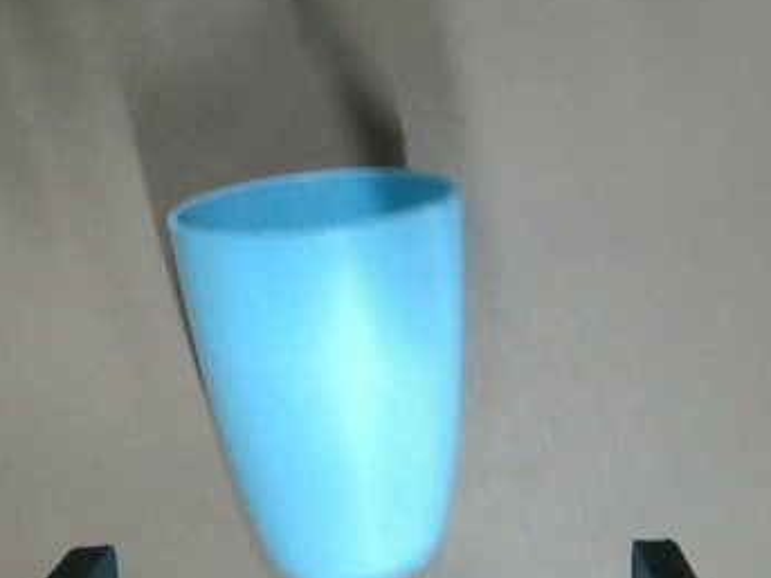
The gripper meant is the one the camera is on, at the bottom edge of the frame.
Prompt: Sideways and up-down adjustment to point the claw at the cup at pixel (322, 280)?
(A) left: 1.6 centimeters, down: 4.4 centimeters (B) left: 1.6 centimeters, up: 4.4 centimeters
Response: B

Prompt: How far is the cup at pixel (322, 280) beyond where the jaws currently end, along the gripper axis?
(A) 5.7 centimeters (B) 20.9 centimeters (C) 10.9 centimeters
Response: A

